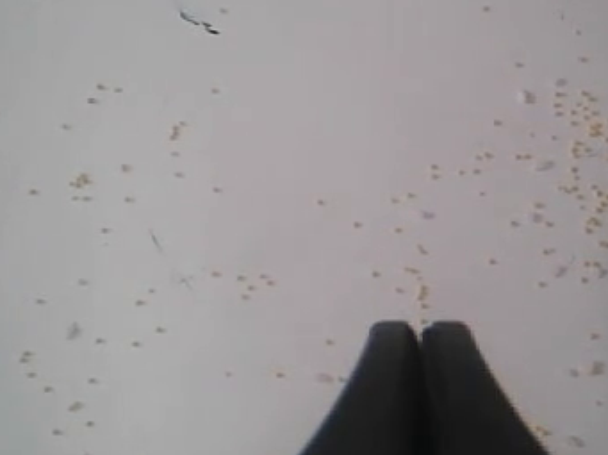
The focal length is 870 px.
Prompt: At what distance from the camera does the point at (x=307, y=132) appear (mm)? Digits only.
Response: 273

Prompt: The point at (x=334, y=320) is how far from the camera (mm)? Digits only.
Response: 269

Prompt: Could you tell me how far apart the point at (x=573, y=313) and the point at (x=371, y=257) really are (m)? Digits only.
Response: 0.063

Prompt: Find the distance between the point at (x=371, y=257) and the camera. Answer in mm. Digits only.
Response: 269

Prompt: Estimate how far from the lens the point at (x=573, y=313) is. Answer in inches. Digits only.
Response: 10.2

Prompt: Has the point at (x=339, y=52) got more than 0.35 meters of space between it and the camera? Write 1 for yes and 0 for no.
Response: 0

